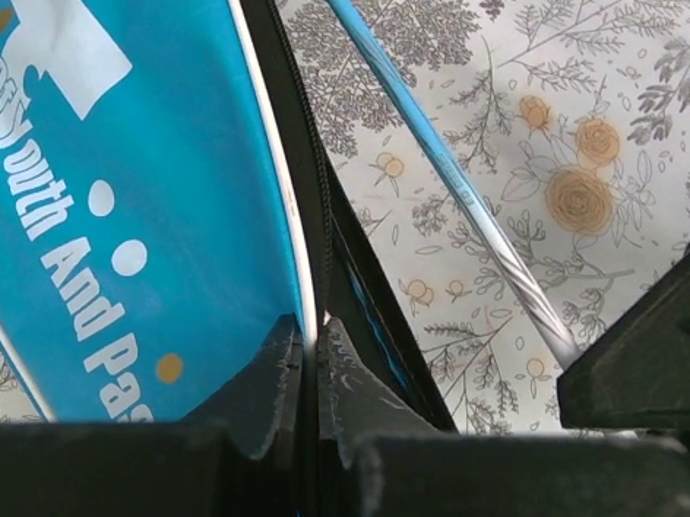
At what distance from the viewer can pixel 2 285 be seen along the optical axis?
189 mm

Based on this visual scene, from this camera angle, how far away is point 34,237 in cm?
18.4

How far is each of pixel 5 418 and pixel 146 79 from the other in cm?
16.4

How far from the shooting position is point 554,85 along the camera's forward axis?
1.099 feet

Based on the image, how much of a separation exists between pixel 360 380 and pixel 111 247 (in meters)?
0.104

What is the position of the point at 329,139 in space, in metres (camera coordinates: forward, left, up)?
(0.299, 0.008, 0.062)

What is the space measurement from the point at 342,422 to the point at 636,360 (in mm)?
94

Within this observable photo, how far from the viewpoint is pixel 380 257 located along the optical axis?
0.938 ft

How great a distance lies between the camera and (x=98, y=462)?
0.031 metres

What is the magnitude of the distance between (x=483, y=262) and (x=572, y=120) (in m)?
0.106

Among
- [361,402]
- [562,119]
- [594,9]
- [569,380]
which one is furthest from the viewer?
[594,9]

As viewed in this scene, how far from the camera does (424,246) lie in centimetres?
29.2

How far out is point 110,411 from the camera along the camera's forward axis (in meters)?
0.163

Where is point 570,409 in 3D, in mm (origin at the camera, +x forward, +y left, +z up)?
(146, -57, -38)

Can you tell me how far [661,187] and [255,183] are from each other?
0.271m

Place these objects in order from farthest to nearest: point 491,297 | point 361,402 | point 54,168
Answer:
point 491,297 → point 54,168 → point 361,402

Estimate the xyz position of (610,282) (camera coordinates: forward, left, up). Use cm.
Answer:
(30.5, -13.9, -1.3)

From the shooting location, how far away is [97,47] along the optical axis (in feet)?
0.579

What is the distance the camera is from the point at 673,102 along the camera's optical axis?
0.347 meters

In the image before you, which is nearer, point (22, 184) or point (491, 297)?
point (22, 184)

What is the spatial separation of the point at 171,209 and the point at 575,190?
0.236 m

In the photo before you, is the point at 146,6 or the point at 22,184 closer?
the point at 146,6

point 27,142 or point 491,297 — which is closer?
point 27,142
